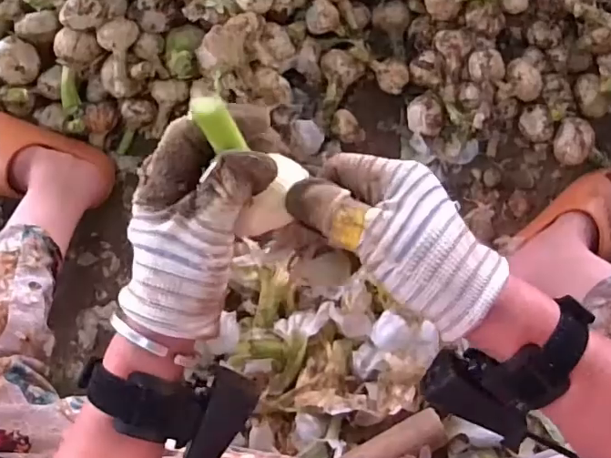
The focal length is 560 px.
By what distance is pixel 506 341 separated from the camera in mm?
273

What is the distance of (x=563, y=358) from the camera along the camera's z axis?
263 mm

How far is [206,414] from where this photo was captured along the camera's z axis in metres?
0.312

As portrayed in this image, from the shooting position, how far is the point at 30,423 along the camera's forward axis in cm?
35.9

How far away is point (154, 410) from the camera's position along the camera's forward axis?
0.287 metres

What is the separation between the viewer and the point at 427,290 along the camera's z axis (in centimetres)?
26.7

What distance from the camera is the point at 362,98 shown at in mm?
738

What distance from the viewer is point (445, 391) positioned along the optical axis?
314 mm

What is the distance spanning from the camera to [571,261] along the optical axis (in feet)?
1.856
